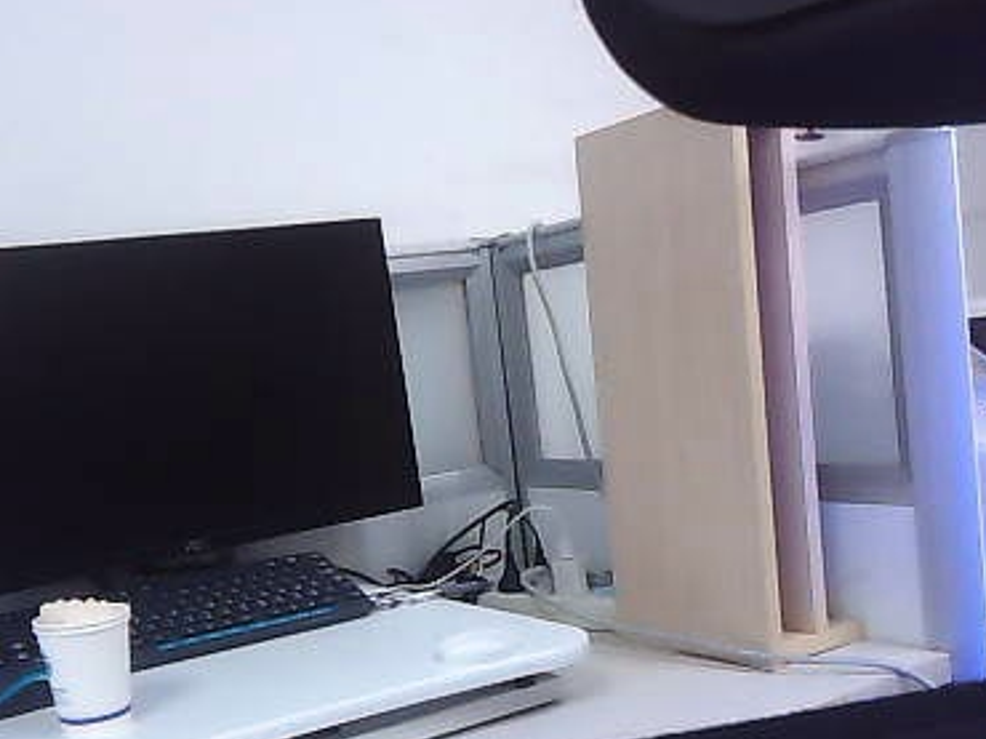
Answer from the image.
Prompt: So how long's the paper cup located at (81,630)? (in mm)
Response: 93 mm

Prompt: How far should the jaws open to grab the paper cup located at (81,630)? (in mm)
Response: 61 mm

Prompt: what is distance of the paper cup located at (81,630) to the camera
(in mm)
Response: 902 mm

Prompt: Guess how far the keyboard located at (187,612) is from the lens. (in mm)
Response: 1143 mm

